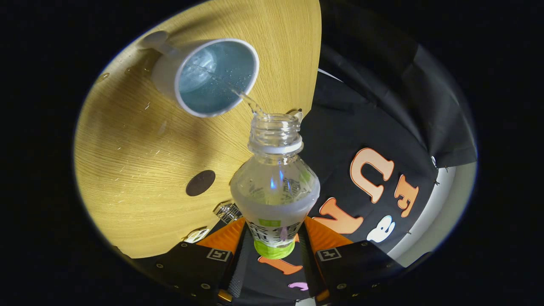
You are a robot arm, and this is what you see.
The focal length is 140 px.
Q: Pick the farther one: pixel <274, 178> or pixel <358, 151>. Format: JSON
A: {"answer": "pixel <358, 151>"}
Q: Estimate the distance that separates pixel <192, 217> and pixel <335, 133>. (Unit: millimetres) Format: JSON
A: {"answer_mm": 923}
Q: Give a pixel on the black booth cloth, and its distance along the optical axis in millimetres. Format: JSON
A: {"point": [382, 106], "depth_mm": 754}
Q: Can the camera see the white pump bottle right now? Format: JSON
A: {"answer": false}
